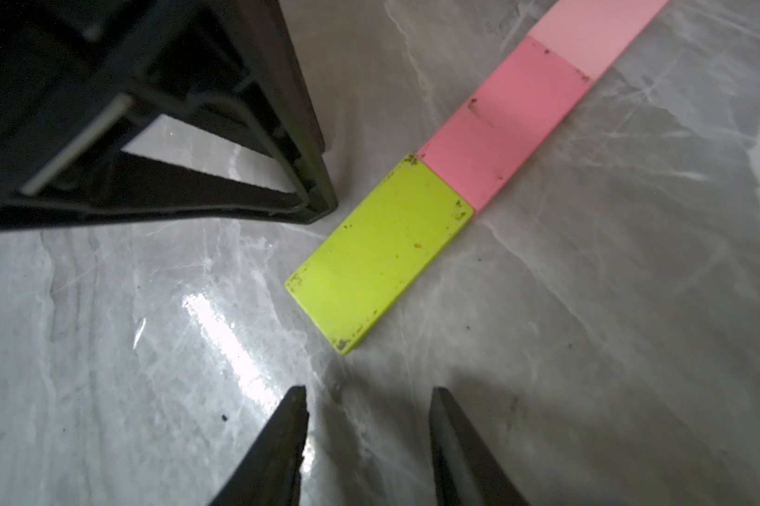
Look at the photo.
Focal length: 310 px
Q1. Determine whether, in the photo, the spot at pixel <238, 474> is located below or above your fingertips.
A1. Below

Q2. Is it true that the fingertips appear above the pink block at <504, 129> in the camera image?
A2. No

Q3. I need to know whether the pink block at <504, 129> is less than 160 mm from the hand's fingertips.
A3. Yes

